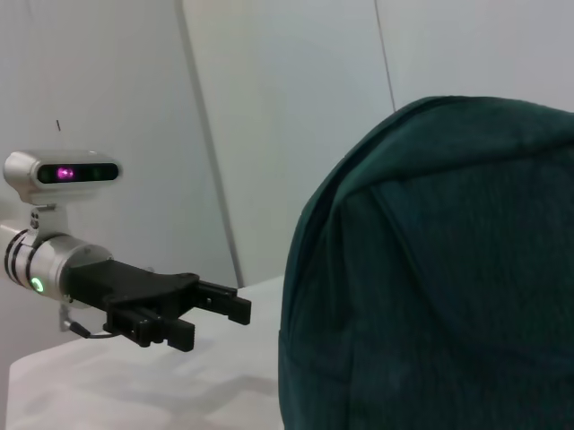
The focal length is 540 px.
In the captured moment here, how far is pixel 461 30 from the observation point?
0.605 meters

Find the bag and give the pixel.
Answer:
(439, 279)

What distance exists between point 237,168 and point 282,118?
0.970 ft

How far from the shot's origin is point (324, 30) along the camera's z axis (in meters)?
0.820

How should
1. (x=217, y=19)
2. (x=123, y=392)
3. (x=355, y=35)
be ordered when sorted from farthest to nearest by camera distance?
1. (x=217, y=19)
2. (x=355, y=35)
3. (x=123, y=392)

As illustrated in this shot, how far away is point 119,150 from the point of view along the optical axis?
1.336 metres

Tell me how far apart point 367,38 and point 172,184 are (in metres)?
0.773

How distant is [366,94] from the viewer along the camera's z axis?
0.774 m

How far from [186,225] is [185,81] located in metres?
0.364

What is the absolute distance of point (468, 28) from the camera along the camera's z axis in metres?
0.597

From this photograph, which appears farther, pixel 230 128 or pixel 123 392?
pixel 230 128

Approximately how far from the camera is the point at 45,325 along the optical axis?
1318 mm

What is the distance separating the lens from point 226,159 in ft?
4.297

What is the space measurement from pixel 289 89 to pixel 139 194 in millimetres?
576

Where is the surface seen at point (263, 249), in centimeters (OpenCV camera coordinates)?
(-6.9, 7.6, 125.3)

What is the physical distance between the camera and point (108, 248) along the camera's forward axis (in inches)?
52.63

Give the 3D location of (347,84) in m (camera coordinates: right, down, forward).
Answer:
(0.080, -0.195, 0.805)

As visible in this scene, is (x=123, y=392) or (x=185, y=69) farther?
(x=185, y=69)
